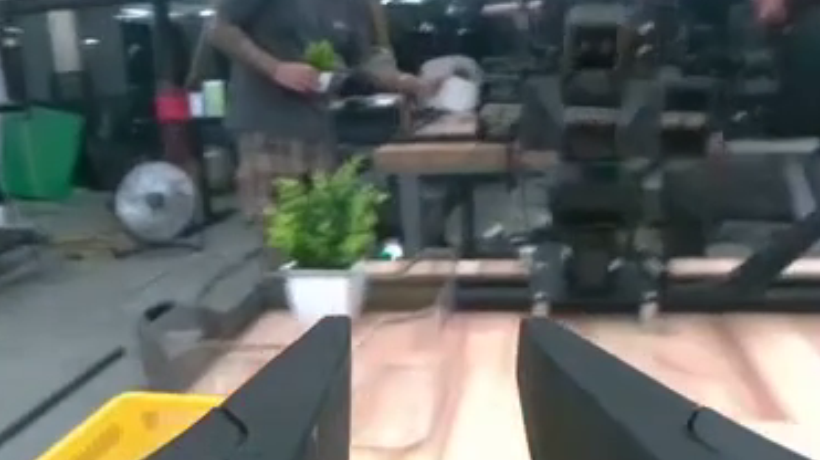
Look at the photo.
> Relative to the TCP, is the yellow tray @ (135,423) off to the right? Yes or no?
no
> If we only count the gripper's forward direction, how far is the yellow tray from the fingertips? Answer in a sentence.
In the gripper's forward direction, the gap from the tips to the yellow tray measures 32.6 centimetres.
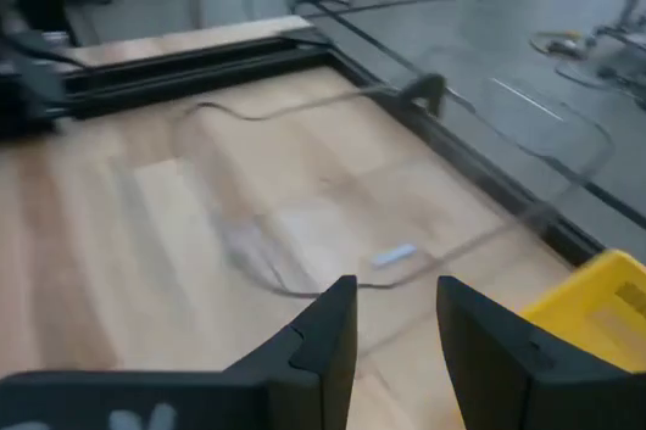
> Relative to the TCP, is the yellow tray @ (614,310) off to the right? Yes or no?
yes
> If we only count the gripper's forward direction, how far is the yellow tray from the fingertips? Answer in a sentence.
In the gripper's forward direction, the gap from the tips to the yellow tray measures 13.1 centimetres.
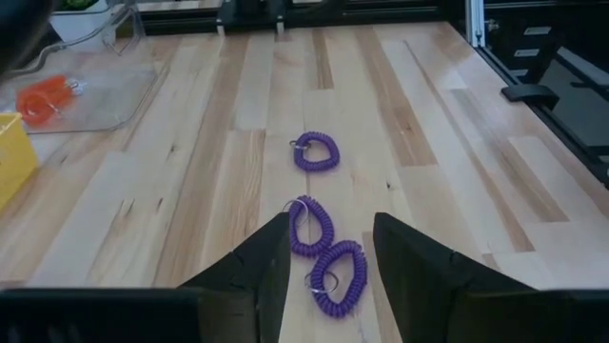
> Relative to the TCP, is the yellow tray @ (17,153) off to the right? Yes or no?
no
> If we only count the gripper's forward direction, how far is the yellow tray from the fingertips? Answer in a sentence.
In the gripper's forward direction, the gap from the tips to the yellow tray measures 18.7 centimetres.
